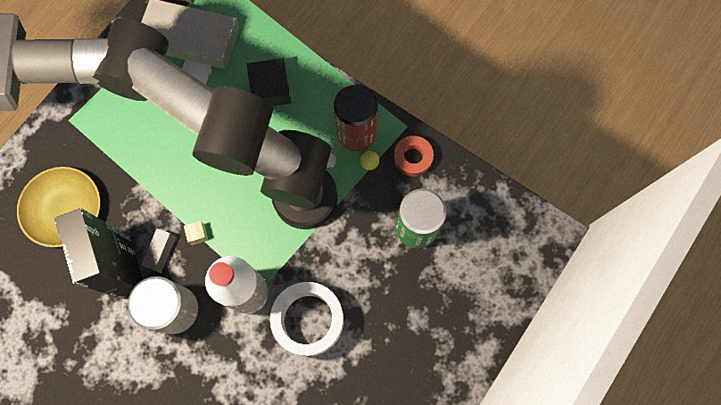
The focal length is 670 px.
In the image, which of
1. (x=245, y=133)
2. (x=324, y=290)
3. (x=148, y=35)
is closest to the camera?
(x=245, y=133)

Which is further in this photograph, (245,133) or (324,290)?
(324,290)

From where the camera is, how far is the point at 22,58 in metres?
0.879

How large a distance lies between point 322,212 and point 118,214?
0.332 meters

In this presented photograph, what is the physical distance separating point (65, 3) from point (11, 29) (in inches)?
41.89

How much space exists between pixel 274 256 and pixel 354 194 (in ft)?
0.533

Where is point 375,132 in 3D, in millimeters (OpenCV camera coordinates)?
(23, -112, 1064)

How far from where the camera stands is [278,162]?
859 millimetres

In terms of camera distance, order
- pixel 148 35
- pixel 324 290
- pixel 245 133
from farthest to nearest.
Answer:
pixel 324 290 > pixel 148 35 > pixel 245 133

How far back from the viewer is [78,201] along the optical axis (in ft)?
3.521

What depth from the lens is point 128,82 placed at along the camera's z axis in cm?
88.9

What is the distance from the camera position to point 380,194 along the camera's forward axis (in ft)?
3.538

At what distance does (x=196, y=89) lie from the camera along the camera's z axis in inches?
33.08

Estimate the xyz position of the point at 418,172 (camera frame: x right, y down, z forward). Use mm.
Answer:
(92, -48, 1067)

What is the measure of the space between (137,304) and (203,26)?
1.568 feet

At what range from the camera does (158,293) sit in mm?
930

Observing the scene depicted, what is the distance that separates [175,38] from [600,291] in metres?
0.776

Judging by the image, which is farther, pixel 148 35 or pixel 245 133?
pixel 148 35

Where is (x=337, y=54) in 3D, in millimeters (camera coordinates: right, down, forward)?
(-62, -401, 1812)

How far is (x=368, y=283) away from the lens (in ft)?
3.421

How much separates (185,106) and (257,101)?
0.098 meters

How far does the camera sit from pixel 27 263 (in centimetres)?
105.2
